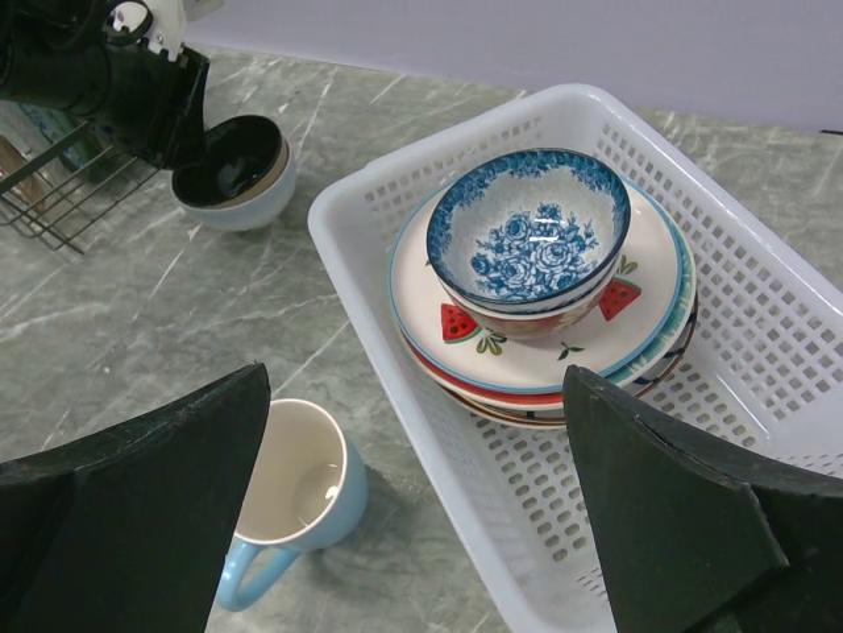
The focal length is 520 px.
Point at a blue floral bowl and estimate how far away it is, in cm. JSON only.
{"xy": [528, 231], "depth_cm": 35.1}
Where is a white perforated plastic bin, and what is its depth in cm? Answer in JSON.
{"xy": [756, 381], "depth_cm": 36.4}
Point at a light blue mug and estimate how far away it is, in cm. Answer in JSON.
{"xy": [308, 487], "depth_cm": 38.1}
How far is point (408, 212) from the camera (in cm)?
43.0
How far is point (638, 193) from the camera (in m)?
0.382
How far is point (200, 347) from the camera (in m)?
0.465
